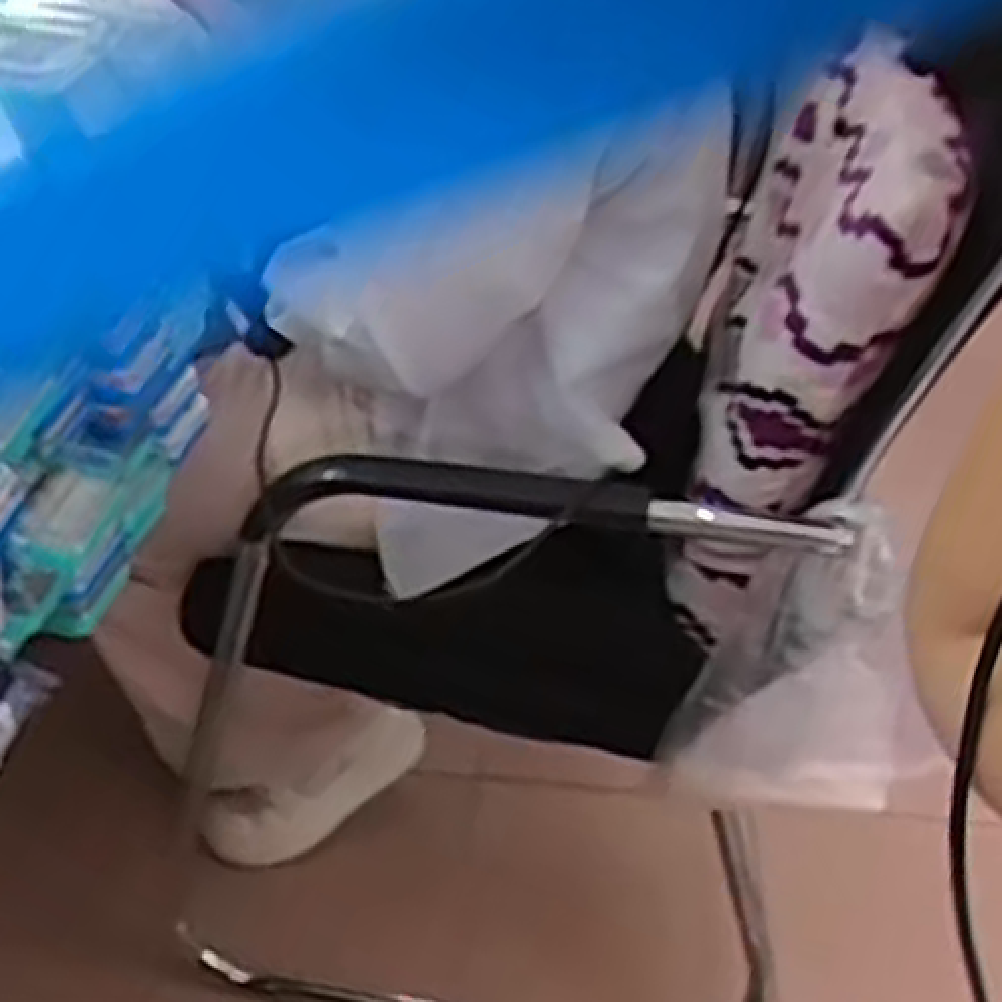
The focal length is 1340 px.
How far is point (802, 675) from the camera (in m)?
0.832
